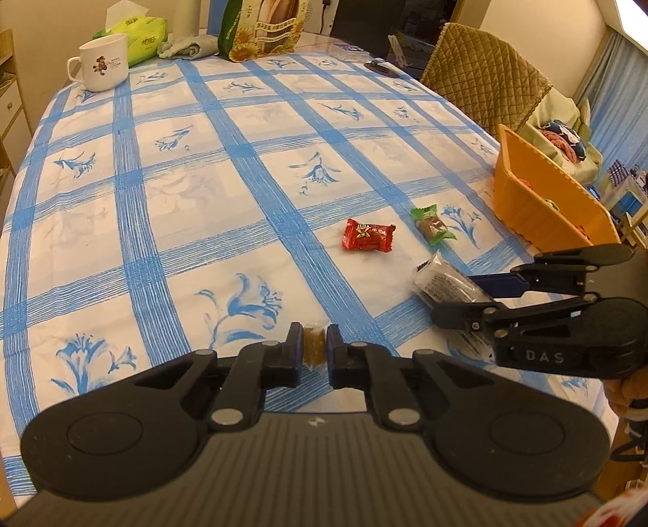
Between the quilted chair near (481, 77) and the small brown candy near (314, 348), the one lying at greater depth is the quilted chair.
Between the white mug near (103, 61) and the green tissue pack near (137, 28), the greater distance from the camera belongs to the green tissue pack.
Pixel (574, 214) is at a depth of 14.8 inches.
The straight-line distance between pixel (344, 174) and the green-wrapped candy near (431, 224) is 4.0 inches.
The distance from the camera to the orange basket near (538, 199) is 9.8 inches.
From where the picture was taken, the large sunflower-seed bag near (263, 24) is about 17.0 inches away.
